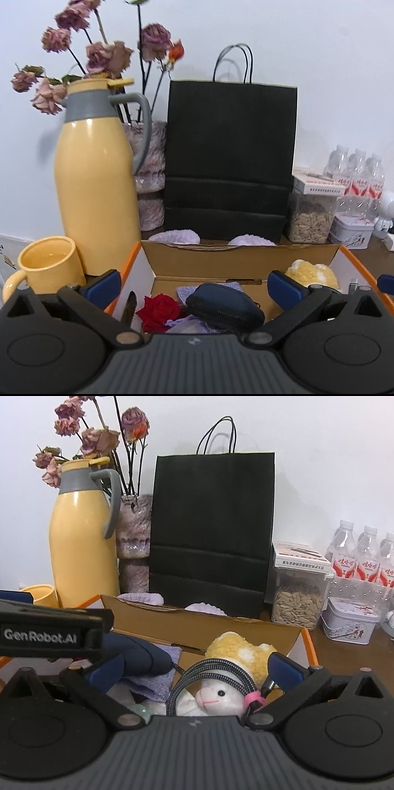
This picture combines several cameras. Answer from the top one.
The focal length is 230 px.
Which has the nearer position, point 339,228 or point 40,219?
point 339,228

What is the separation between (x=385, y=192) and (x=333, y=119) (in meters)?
0.259

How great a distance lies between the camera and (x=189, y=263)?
32.4 cm

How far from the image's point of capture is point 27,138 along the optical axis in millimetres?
565

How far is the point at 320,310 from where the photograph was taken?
0.074 m

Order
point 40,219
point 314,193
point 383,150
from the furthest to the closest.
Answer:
point 40,219 > point 383,150 > point 314,193

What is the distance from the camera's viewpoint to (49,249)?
0.966 feet

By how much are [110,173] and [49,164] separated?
0.440 metres

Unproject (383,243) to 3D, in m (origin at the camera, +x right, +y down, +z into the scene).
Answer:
(0.502, 0.111, 0.441)

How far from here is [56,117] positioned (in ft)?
1.769

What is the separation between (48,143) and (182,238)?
0.525 m

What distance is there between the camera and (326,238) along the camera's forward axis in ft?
1.465

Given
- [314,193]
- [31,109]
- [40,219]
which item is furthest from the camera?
[40,219]

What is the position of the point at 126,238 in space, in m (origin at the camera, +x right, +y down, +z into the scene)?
(-0.114, 0.065, 0.346)

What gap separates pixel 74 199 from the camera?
11.54 inches

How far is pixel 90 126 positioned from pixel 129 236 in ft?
0.602

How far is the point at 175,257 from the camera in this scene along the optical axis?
0.321 meters

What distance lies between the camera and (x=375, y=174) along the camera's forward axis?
45.9cm

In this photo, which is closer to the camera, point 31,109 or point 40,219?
point 31,109

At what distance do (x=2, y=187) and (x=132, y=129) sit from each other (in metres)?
0.673

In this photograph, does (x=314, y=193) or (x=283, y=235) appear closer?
(x=314, y=193)

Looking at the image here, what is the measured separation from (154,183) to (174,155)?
70 mm

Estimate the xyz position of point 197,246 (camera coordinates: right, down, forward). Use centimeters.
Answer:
(0.1, 7.0, 31.7)
